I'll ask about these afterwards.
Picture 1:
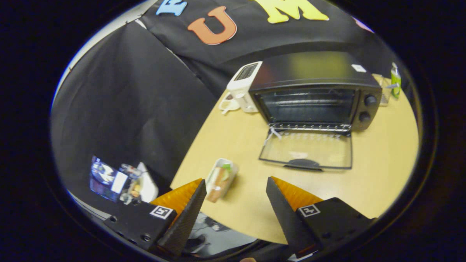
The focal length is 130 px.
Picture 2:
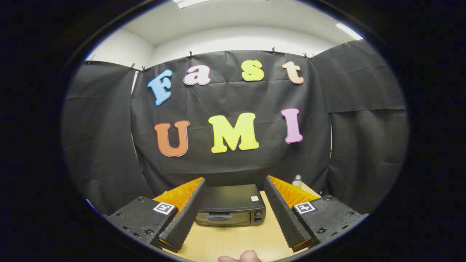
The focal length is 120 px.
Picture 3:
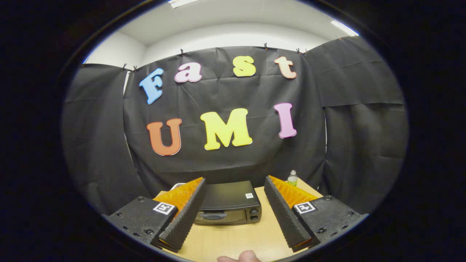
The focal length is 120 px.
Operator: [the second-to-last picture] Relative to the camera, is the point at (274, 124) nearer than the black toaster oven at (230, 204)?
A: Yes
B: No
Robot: B
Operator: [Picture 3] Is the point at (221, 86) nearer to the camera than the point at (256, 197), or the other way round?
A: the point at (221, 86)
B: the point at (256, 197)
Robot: B
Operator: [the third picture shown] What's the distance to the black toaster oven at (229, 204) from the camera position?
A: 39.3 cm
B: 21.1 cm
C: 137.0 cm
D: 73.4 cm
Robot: A
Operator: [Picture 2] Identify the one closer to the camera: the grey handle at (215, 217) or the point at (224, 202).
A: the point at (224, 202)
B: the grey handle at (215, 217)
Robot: B
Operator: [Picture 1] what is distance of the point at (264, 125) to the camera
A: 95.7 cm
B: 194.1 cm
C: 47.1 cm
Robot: C
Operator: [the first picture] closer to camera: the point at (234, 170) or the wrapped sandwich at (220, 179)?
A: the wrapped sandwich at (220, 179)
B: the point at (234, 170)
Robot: A
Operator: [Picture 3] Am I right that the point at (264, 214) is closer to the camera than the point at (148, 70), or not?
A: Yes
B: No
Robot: A
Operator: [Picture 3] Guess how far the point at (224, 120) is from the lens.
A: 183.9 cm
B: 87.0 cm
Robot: B
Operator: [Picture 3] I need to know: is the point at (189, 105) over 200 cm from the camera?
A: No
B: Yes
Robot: A
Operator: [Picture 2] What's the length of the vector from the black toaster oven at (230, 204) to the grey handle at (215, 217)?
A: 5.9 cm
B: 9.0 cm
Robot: B
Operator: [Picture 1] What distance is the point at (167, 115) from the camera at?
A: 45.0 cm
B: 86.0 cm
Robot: B
